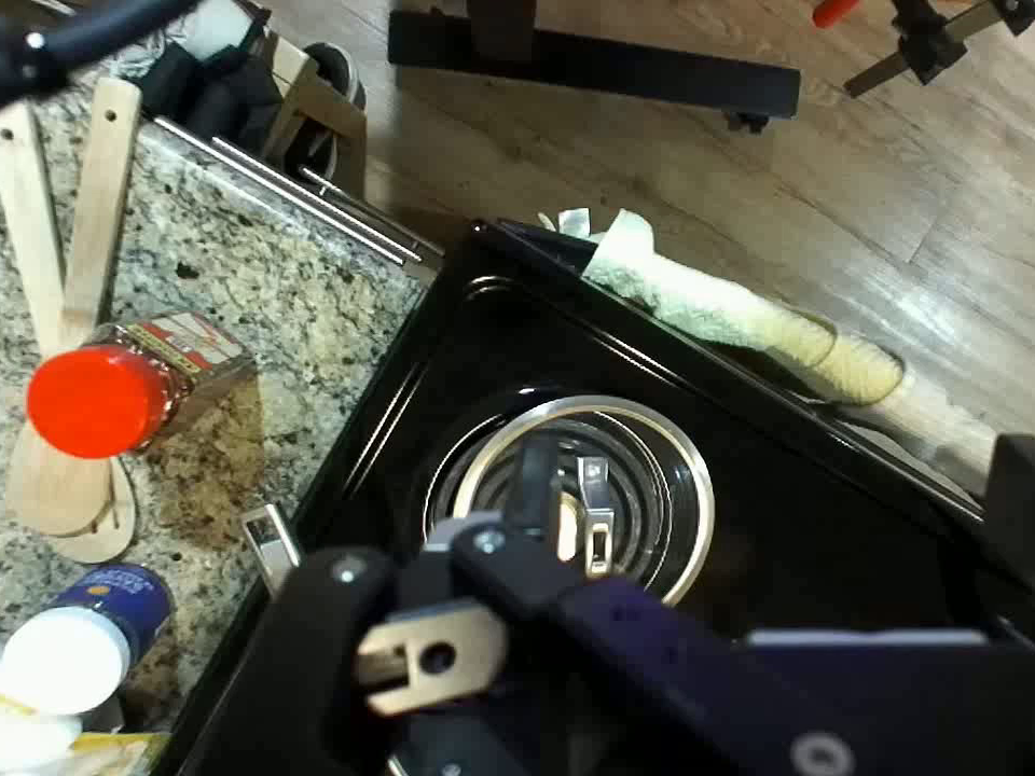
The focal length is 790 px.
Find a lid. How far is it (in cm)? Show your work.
Location: (96, 391)
Edge pixels: (97, 345), (97, 457)
Span in pixels = 457 - 345 = 112 px
True span ~ 5.6 cm
Distance = focal length * true span / span in pixels = 790 * 5.6 / 112 = 39.5 cm
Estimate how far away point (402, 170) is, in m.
1.374
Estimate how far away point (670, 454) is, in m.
0.533
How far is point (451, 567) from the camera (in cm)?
11.3
